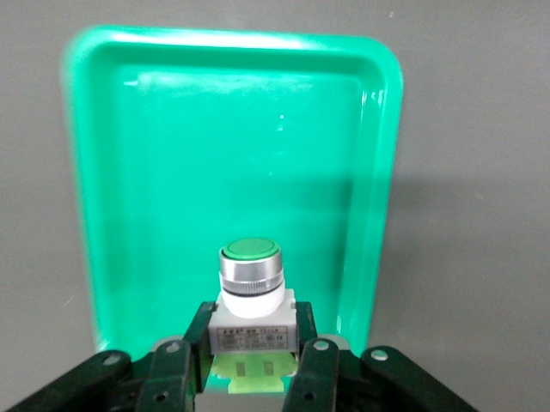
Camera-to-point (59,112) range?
Maybe 297 mm.
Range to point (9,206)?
Around 323 mm.
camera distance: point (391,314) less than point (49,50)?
nope
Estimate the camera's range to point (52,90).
Somewhere near 292 mm.
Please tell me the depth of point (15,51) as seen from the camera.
It's about 284 mm away.
